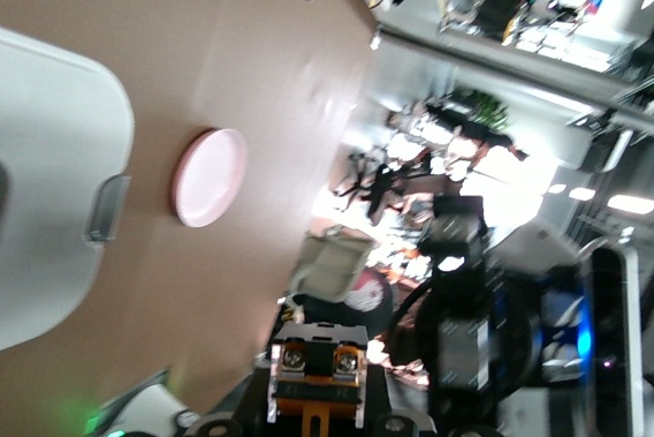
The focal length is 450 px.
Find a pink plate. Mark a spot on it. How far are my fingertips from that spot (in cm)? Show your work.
Where the fingertips would meet: pixel (318, 391), depth ≈ 16.4 cm
Pink plate: pixel (208, 176), depth ≈ 79.6 cm
Forward = object depth - fingertip depth = 79.6 - 16.4 = 63.2 cm
Right of the fingertips ≈ -23.6 cm
Down from the fingertips ≈ -14.4 cm
Total distance = √(forward² + right² + down²) = √(63.2² + (-23.6)² + (-14.4)²) = 69.0 cm
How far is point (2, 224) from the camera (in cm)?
30.6
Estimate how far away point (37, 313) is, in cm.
36.5
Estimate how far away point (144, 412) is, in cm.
82.5
